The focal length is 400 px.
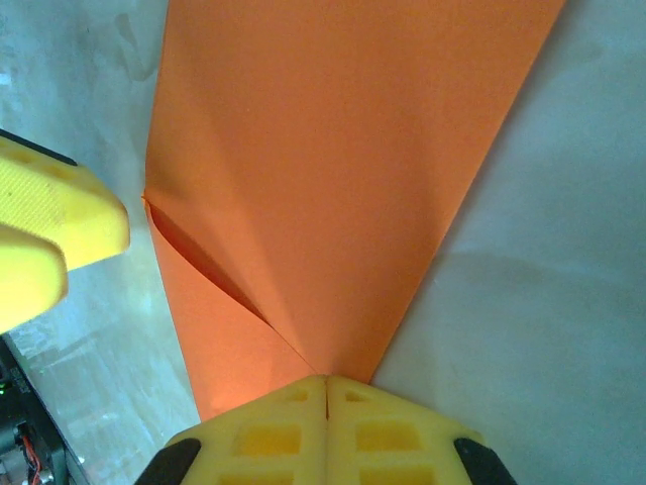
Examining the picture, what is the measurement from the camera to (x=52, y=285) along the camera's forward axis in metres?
0.091

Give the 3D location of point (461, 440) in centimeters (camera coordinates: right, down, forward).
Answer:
(2.2, 3.1, 6.3)

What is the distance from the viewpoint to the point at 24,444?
0.355 metres

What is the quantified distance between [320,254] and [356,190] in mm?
17

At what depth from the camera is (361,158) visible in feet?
0.249

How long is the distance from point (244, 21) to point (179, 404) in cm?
13.6

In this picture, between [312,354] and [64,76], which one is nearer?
[312,354]

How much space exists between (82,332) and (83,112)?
12.5 cm

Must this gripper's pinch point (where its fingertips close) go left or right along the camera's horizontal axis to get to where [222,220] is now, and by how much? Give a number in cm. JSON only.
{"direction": "left", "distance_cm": 2.8}

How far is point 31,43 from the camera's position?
0.606 feet

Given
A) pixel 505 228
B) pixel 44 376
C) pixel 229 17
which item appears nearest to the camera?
pixel 505 228

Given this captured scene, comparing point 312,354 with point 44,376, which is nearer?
point 312,354

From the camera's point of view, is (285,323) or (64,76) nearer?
(285,323)

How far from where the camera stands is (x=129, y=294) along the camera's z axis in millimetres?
165

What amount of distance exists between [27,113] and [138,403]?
0.163 meters

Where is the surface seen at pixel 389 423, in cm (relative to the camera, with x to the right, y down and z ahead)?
(1.2, 3.2, 7.1)

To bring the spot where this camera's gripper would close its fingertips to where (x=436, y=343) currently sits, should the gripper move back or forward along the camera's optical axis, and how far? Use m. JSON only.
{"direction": "back", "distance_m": 0.020}

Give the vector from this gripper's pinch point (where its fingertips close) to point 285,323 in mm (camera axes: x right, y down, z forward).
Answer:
(-10, -16, 6)

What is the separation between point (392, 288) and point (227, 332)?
0.194 ft

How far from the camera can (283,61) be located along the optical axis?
0.276 ft

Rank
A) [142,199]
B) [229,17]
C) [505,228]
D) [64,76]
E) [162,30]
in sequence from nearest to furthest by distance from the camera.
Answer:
[505,228] < [229,17] < [162,30] < [142,199] < [64,76]

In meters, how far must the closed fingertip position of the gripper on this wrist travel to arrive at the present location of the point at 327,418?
0.023

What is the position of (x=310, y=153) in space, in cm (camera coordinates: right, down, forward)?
(-0.3, -2.0, 8.4)

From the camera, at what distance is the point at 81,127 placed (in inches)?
6.49

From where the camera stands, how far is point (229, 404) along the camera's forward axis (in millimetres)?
123

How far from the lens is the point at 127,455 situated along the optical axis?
21.0 cm

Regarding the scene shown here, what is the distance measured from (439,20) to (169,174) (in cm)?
9.1
